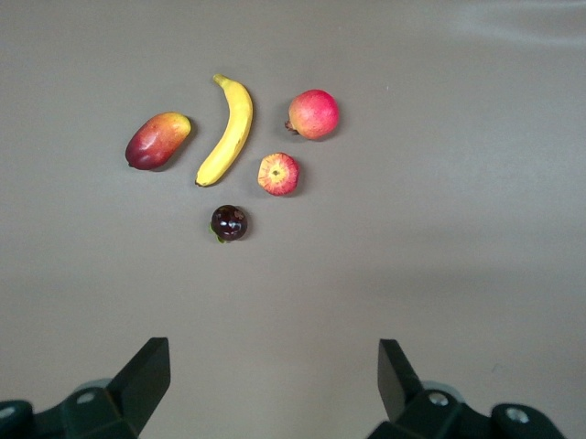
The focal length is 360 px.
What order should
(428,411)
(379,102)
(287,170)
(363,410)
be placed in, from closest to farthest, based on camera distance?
(428,411), (287,170), (379,102), (363,410)

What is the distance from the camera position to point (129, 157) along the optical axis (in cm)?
58.3

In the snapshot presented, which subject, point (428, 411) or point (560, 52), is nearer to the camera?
point (428, 411)

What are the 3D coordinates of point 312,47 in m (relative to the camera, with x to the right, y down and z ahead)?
(0.028, -0.300, 0.600)

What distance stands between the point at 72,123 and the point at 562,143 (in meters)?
0.849

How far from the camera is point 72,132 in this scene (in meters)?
0.630

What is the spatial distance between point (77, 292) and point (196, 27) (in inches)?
20.60

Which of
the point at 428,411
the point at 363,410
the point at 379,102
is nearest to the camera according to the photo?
the point at 428,411

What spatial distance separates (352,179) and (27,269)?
24.38 inches

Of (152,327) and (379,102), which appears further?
(152,327)

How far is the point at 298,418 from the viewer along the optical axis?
65.3 centimetres

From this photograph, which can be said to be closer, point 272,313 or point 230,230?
point 230,230

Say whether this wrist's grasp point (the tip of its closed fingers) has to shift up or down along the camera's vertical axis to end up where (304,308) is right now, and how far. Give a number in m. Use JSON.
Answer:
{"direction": "down", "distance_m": 0.091}

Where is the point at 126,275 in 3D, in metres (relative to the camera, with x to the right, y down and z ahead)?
(-0.310, 0.096, 0.647)

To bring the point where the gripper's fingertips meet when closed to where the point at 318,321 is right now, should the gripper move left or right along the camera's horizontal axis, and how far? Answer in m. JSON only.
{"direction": "right", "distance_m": 0.050}

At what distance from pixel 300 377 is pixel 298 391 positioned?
0.029 meters

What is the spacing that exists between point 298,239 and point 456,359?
35.4 cm

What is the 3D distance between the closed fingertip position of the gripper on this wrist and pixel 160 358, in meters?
0.050

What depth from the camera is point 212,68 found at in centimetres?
61.2

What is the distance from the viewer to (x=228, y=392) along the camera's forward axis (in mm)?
655

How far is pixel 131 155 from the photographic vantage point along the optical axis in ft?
1.902

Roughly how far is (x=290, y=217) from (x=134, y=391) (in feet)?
1.681

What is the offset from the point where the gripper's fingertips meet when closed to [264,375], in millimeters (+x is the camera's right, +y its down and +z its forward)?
(-48, 217, 485)

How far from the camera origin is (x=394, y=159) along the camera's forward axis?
0.607 metres

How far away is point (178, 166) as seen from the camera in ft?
2.058

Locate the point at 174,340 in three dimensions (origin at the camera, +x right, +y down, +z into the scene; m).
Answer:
(-0.224, 0.217, 0.652)

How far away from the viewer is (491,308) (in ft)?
2.025
